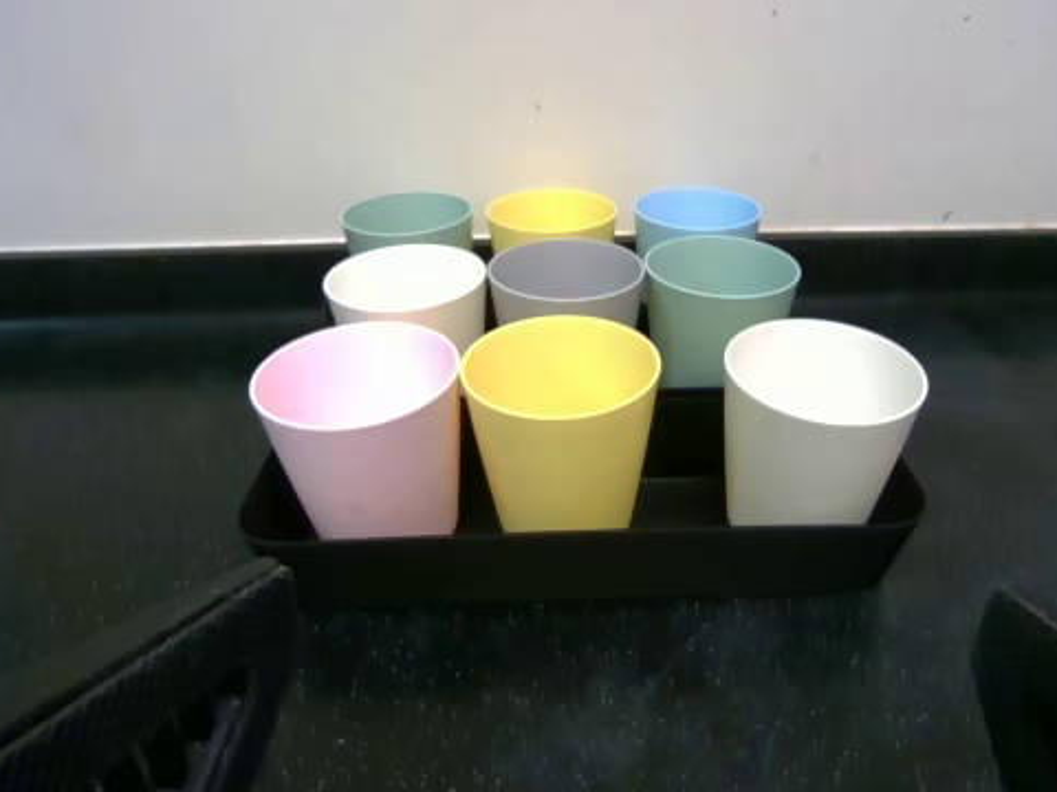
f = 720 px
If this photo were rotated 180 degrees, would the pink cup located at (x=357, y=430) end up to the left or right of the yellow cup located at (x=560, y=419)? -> right
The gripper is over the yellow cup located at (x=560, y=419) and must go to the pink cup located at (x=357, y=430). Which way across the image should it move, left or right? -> left
